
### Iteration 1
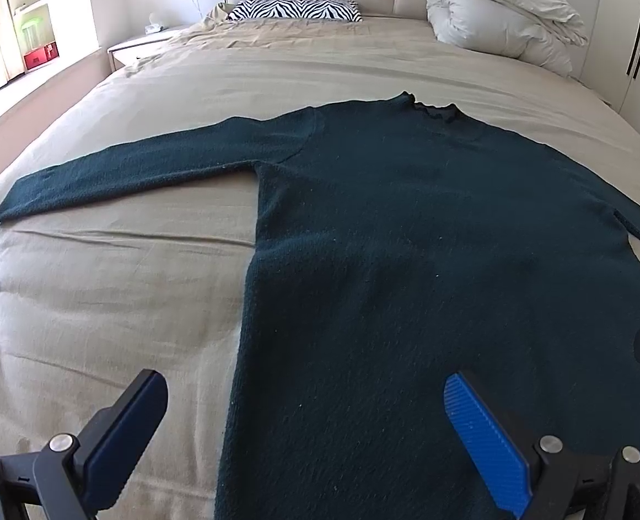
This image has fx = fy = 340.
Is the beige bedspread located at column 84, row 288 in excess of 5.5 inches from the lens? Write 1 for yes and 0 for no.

1

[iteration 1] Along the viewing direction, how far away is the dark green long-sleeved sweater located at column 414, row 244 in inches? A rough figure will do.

Around 12 inches.


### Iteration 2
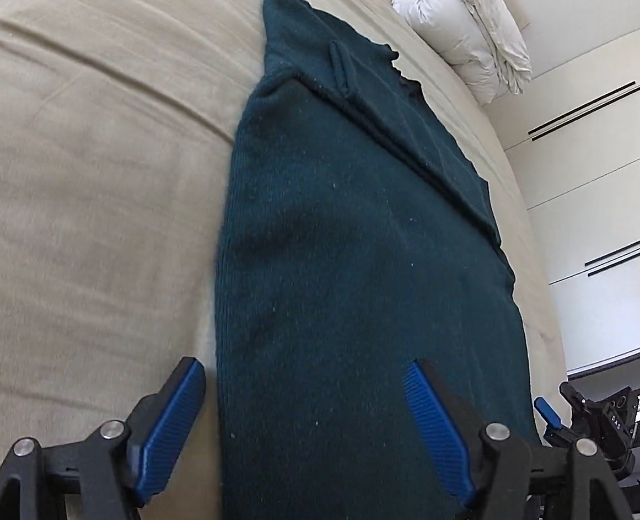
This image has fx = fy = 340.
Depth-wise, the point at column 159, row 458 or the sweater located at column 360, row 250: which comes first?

The point at column 159, row 458.

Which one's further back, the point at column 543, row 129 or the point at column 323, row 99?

The point at column 543, row 129.


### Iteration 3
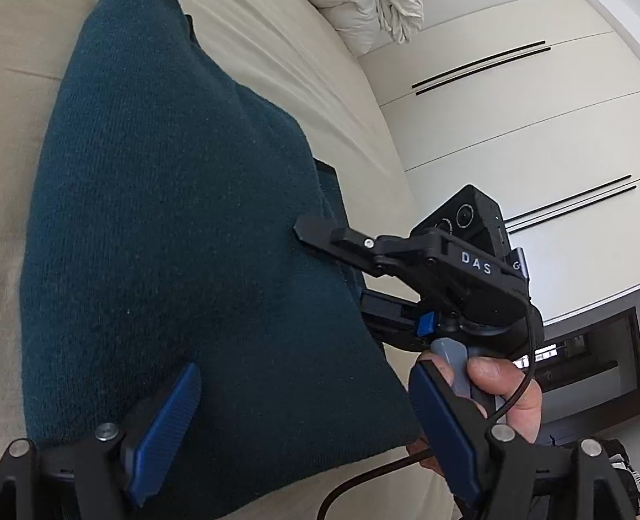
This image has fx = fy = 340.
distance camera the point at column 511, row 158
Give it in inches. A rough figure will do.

Around 61 inches.

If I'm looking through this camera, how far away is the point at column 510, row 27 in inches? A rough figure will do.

Around 62 inches.

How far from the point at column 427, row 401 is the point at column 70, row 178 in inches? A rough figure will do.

Around 5 inches.

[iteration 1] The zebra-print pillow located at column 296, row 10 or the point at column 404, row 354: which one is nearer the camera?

The point at column 404, row 354.

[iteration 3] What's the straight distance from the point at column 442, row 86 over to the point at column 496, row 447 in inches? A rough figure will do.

Around 87 inches.

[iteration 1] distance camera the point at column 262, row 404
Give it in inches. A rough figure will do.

Around 8 inches.

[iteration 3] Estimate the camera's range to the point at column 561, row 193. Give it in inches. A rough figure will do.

Around 55 inches.

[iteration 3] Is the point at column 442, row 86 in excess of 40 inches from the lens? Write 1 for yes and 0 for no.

1

